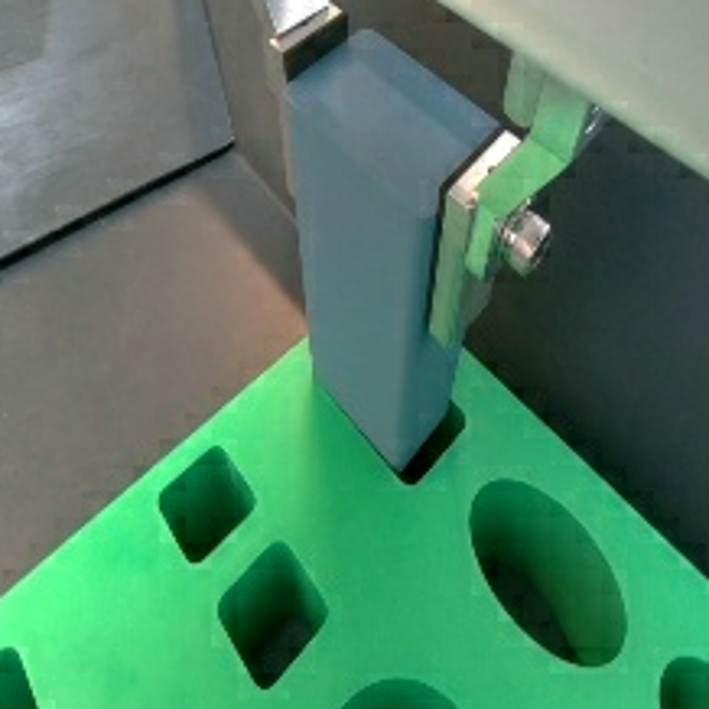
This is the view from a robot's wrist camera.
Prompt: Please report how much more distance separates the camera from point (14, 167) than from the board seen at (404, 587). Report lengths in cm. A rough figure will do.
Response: Approx. 15 cm

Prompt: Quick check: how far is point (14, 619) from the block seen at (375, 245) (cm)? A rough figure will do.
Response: Approx. 14 cm

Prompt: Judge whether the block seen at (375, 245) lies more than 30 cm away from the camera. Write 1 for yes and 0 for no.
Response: 0

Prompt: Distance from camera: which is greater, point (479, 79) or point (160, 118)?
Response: Point (160, 118)

